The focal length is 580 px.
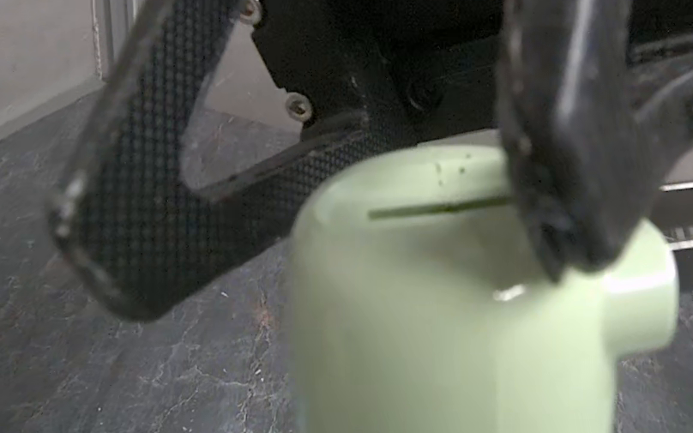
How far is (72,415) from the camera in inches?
16.23

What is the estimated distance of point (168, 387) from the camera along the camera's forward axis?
1.413 ft

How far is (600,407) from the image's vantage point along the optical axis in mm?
62

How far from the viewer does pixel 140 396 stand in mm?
423

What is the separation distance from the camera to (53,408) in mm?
416

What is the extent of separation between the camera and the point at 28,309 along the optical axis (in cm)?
47.9

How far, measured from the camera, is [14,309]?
1.561ft

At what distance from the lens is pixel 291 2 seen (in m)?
0.109

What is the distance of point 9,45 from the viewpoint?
667 millimetres
